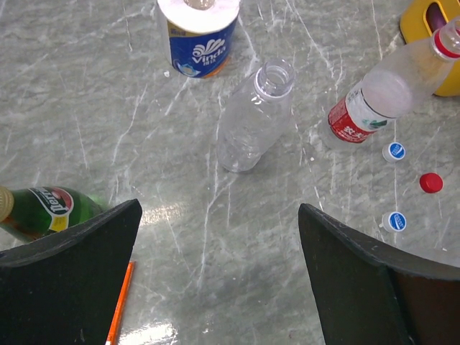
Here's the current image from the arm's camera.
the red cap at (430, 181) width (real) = 0.035 m
